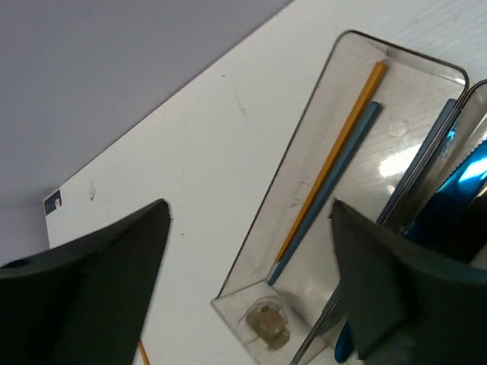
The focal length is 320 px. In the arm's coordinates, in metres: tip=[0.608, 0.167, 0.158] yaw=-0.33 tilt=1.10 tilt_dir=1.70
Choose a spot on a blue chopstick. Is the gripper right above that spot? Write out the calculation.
Blue chopstick: pixel (374, 107)
Where the gripper would land: (364, 200)
Error right in the picture ≈ 0.012 m
Error up in the picture ≈ 0.067 m
Picture right, in the arm's axes = (cos(yaw), sin(yaw)) = (cos(-0.33), sin(-0.33)) = (0.946, -0.324)
Picture up, in the arm's axes = (-sin(yaw), cos(yaw)) = (0.324, 0.946)
Move = error right · picture right + error up · picture up = 0.012 · (0.946, -0.324) + 0.067 · (0.324, 0.946) = (0.033, 0.059) m
Goal = tip + move = (0.608, 0.167) + (0.033, 0.059) = (0.641, 0.226) m
Distance to move = √(0.033² + 0.059²) = 0.068 m
Lined up (within 0.02 m)? 0.068 ≥ 0.02, so no
